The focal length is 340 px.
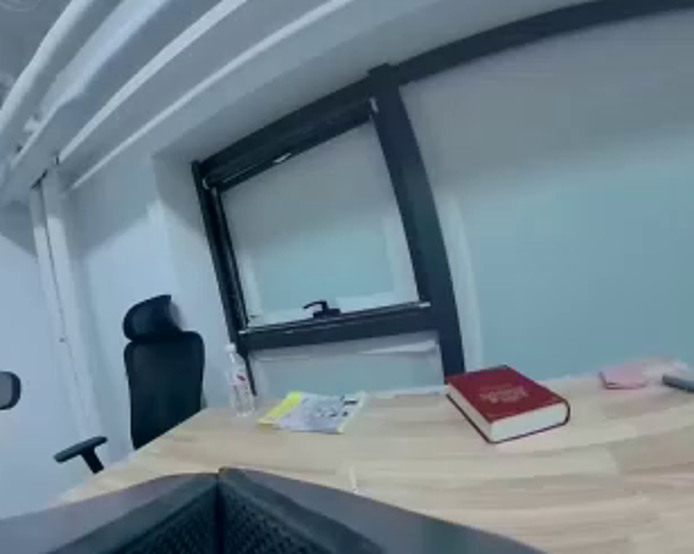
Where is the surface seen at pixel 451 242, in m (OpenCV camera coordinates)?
(0.389, -0.128, 1.318)

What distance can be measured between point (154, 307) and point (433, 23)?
4.842 feet

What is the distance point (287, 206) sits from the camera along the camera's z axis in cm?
147.1

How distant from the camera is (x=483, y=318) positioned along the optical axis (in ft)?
4.286

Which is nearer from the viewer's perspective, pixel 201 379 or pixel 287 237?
pixel 201 379

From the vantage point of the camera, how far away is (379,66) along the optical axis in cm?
122.2

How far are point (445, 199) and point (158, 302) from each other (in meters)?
1.191

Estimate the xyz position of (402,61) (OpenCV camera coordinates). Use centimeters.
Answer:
(24.9, -80.2, 124.0)

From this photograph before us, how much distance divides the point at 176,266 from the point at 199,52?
86.1cm

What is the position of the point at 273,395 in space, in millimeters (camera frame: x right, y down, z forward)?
(-338, 585, 1594)

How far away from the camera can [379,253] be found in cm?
139.3

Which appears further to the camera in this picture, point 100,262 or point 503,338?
point 100,262

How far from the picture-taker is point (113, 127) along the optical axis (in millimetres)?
1222

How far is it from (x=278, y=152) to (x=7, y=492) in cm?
215.4

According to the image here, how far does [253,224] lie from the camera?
1530mm

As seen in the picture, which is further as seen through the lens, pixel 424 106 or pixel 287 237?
pixel 287 237

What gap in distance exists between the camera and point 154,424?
116.5cm

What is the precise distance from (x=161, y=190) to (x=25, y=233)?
105.9 cm

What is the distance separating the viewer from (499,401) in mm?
716

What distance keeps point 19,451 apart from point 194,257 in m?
1.412

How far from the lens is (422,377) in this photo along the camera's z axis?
137.1 centimetres
